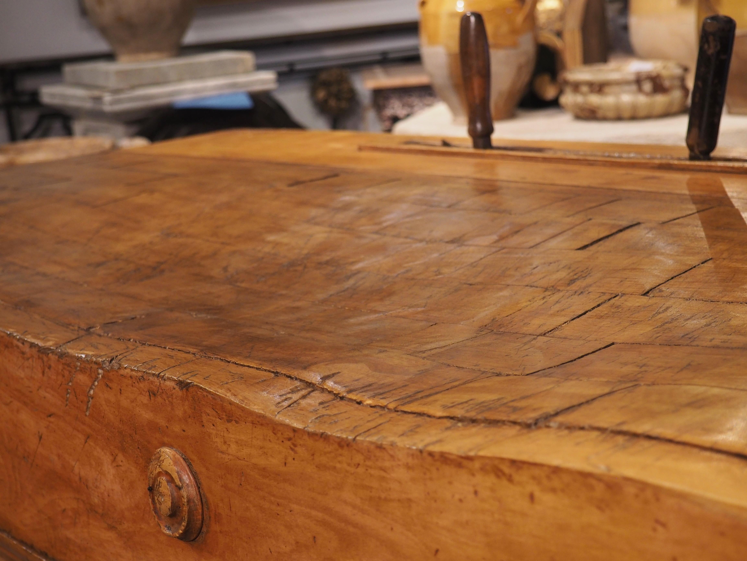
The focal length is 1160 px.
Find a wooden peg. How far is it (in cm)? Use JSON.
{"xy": [709, 85], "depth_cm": 99.4}
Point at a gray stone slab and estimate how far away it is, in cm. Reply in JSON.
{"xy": [151, 93], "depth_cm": 211.3}
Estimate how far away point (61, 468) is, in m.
0.903
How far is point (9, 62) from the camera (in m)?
2.701
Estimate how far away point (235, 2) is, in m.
2.789
